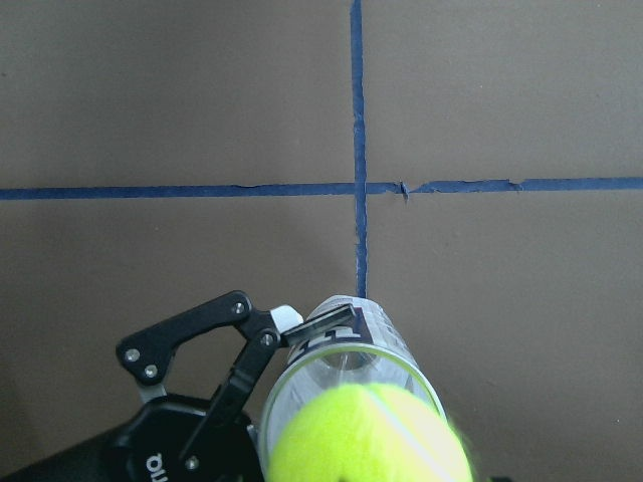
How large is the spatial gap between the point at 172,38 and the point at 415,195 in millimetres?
255

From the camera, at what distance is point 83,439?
0.401 m

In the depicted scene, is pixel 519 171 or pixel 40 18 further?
pixel 40 18

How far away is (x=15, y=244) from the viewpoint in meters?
0.412

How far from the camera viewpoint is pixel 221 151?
40.5cm

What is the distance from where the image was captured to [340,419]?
0.436 feet

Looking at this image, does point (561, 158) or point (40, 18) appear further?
point (40, 18)

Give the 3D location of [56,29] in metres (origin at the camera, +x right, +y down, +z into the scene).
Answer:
(-0.240, -0.190, 0.418)

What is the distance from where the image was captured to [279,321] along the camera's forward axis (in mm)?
212

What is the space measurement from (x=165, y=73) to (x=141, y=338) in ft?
0.962

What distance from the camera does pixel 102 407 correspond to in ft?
1.316

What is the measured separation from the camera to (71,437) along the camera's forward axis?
0.402 m

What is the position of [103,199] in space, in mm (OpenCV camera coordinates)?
(-193, -35, 409)

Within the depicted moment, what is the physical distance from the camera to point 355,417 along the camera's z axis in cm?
13.3

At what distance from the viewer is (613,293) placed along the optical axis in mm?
382

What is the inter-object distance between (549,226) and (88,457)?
14.21 inches

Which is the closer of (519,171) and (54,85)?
(519,171)

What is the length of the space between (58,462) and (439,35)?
39.7 centimetres

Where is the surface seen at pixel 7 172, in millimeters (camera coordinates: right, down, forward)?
(-282, -60, 415)

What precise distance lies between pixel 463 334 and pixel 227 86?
29.4cm

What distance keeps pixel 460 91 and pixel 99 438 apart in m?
0.359
